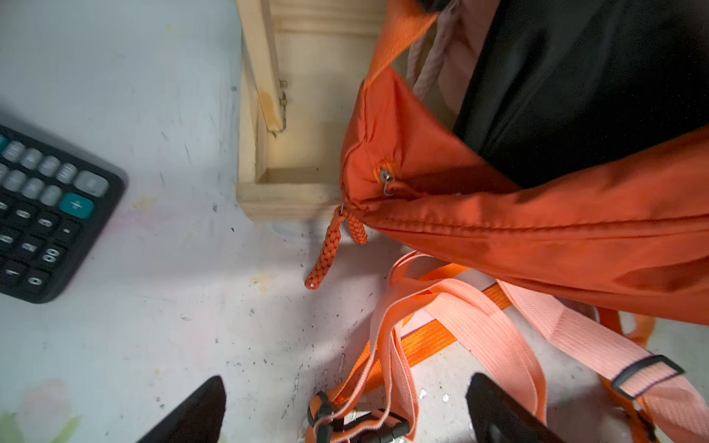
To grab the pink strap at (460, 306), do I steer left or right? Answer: Right
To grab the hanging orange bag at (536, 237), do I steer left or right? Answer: Right
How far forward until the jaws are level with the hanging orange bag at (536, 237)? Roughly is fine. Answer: 4 centimetres
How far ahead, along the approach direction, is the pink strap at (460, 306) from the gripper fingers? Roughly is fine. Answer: 12 centimetres
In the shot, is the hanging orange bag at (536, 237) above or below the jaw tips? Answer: Above
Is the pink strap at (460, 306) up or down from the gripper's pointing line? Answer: Down
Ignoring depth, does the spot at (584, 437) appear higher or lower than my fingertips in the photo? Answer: Lower
